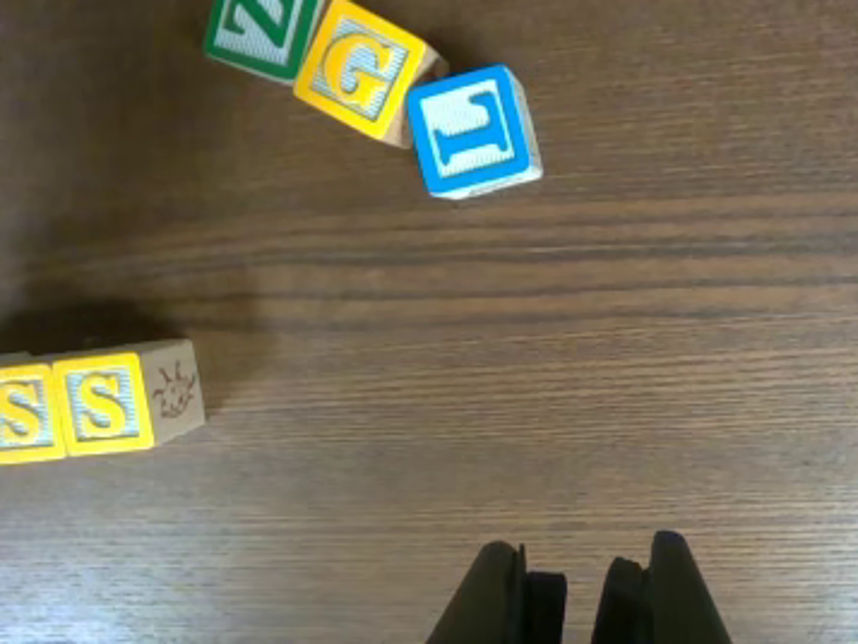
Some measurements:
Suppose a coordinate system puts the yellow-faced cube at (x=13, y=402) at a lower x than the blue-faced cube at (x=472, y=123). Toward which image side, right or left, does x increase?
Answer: right
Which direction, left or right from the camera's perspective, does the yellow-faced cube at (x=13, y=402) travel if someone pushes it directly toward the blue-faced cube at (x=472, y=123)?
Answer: right
